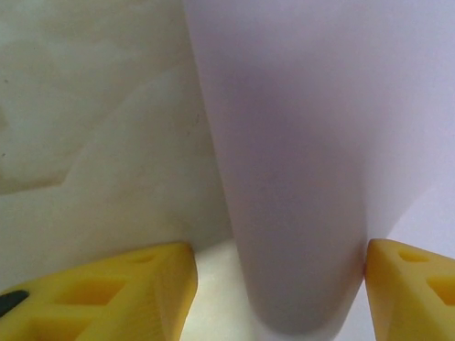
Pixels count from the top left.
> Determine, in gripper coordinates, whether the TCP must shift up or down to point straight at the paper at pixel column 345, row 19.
It's up.
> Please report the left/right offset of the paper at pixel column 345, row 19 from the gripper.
Close to 1.6 centimeters to the right.
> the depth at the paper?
It's about 8.6 centimeters away.
